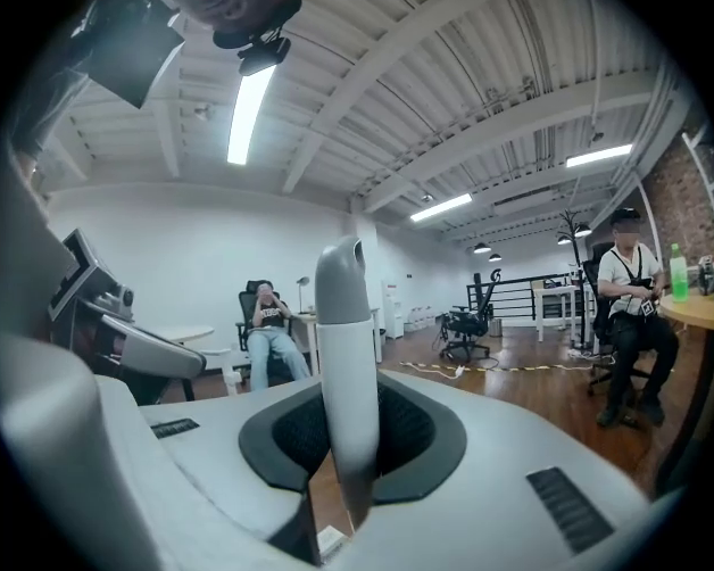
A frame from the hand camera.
The surface at <279, 309> lies at roughly 2.08 m from the camera.
From the viewpoint of this photo, the surface at <418, 163> is 2.36 m away.
The distance from the surface at <213, 184> to the surface at <299, 314> is 2.47 m.
The camera is separated from the surface at <213, 184> by 1.97 m.
The picture puts the surface at <299, 314> at a depth of 2.32 m.
The depth at the surface at <233, 265> is 2.23 m.
The estimated depth of the surface at <467, 165> from the camera is 2.43 m.
